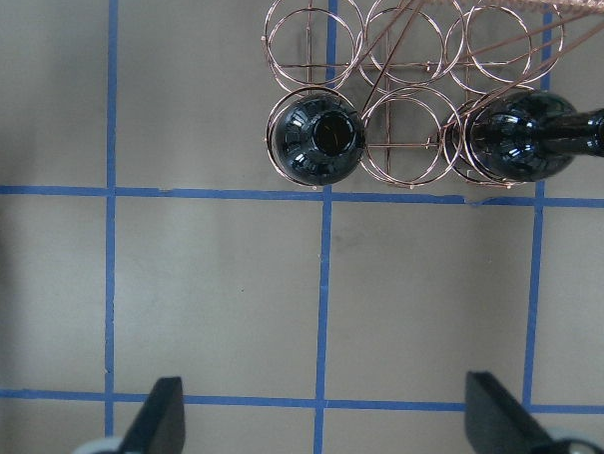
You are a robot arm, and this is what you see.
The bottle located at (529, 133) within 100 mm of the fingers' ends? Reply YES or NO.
NO
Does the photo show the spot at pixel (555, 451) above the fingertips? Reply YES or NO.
NO
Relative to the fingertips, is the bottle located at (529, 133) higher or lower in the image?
higher
